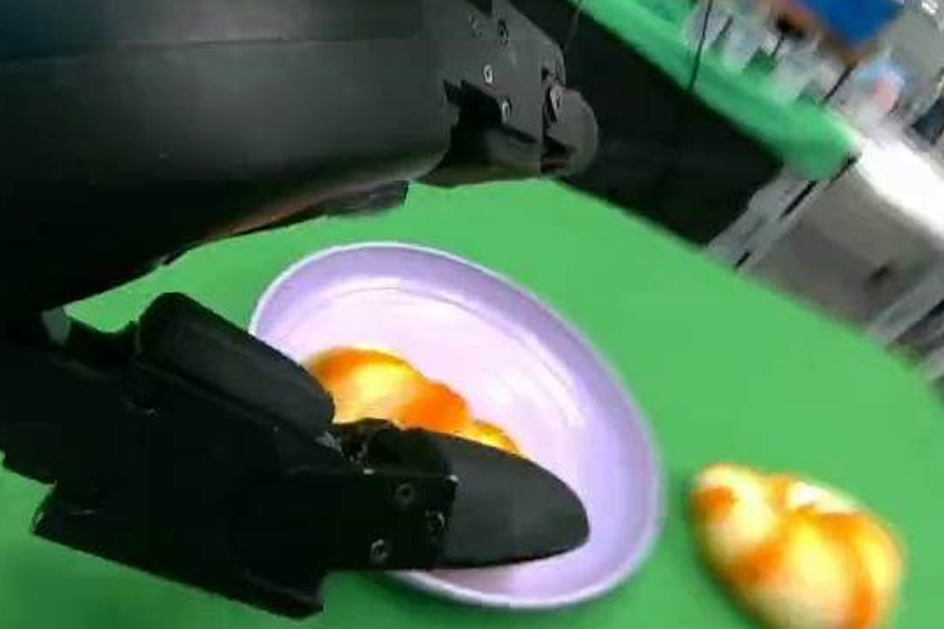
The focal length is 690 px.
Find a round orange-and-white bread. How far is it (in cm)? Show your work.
Location: (797, 551)
Opposite edges: (697, 527), (896, 594)
Apparent size = √((896 − 697)² + (594 − 527)²) = 210 px
True size ≈ 9.6 cm
Distance from the camera = focal length × true size ÷ apparent size = 690 × 9.6 ÷ 210 = 31.5 cm
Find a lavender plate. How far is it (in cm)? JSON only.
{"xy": [475, 332], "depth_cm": 37.8}
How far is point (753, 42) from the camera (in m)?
0.980
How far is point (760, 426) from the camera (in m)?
0.459
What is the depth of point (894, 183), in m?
1.183
